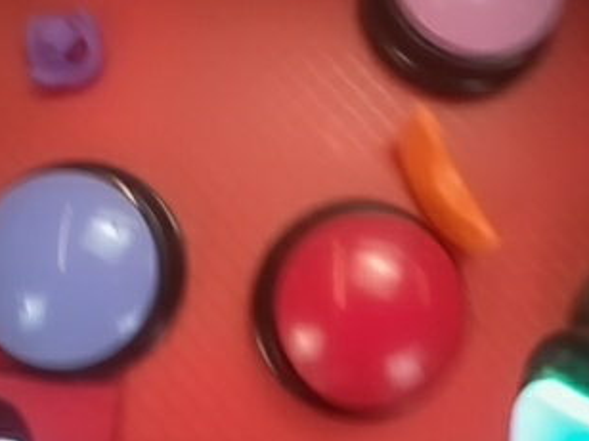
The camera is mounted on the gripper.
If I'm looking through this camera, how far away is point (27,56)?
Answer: roughly 256 mm
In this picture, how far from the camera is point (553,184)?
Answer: roughly 277 mm
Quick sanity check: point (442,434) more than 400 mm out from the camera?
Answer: no
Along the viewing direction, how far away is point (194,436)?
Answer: roughly 252 mm
